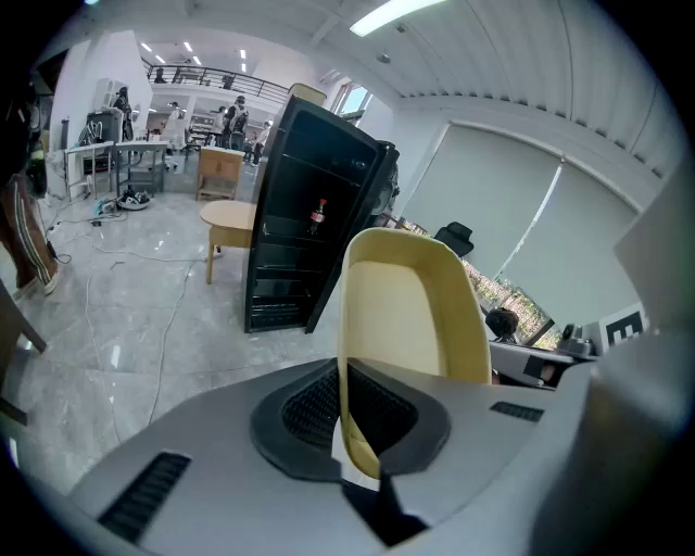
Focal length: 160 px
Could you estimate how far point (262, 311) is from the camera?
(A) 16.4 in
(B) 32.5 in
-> (B)
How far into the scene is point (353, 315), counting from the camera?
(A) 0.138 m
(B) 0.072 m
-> (A)
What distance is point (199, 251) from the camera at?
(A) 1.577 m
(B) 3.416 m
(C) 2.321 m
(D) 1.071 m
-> (D)
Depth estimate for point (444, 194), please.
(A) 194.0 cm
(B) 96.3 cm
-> (A)
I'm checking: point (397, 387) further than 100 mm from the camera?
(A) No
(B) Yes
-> (A)
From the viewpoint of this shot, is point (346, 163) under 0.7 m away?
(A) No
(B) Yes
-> (B)
